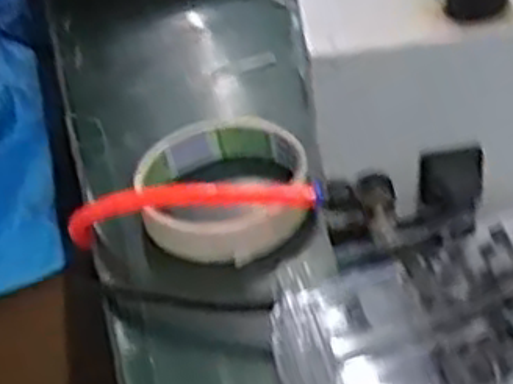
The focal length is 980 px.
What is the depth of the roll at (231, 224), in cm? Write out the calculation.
Edge pixels: (132, 180), (307, 180)
Actual size ≈ 8.9 cm
Size in pixels = 307 - 132 = 175 px
Distance from the camera = focal length * actual size / size in pixels = 980 * 8.9 / 175 = 49.8 cm
